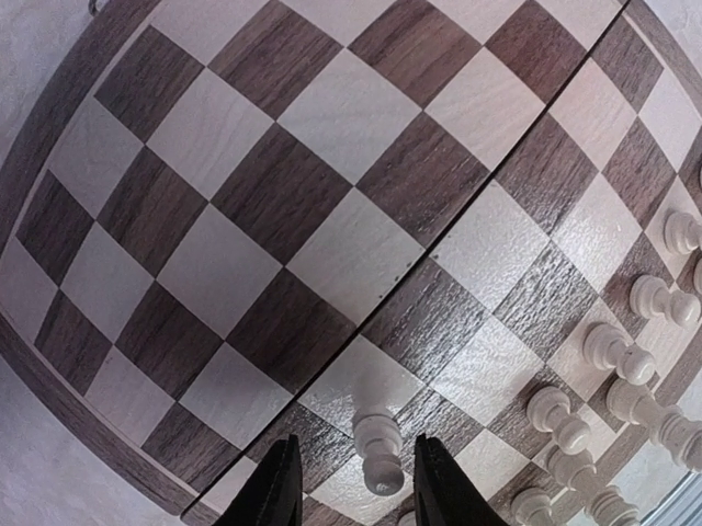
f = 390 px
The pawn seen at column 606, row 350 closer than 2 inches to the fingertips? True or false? false
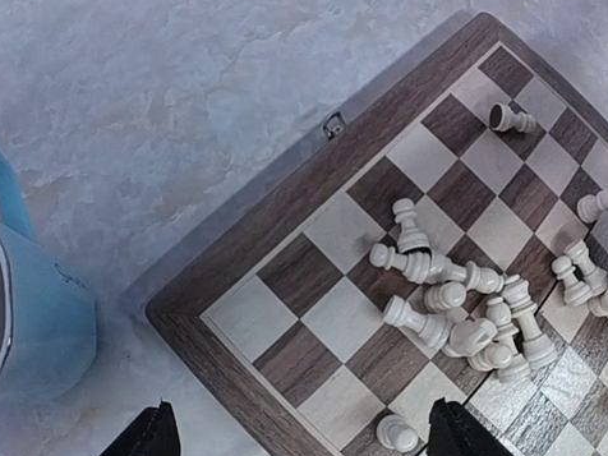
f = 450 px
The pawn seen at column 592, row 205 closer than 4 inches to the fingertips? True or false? false
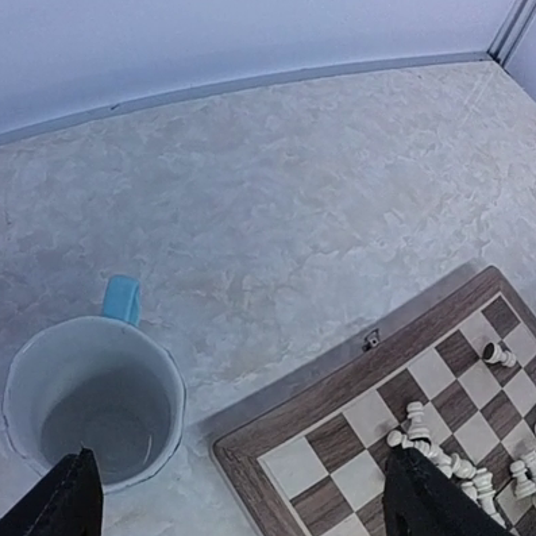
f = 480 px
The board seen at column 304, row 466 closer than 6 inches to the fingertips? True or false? false
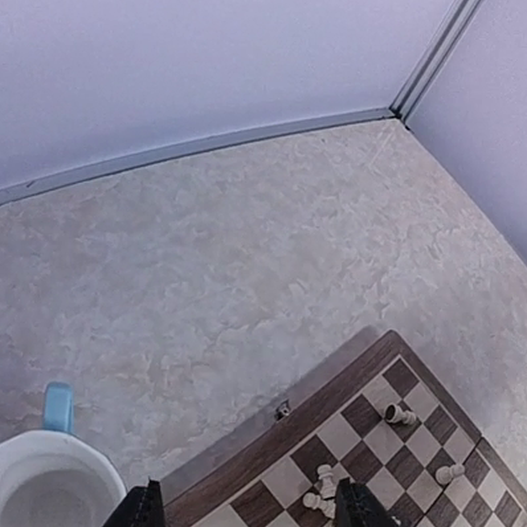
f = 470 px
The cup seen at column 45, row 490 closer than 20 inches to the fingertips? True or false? true
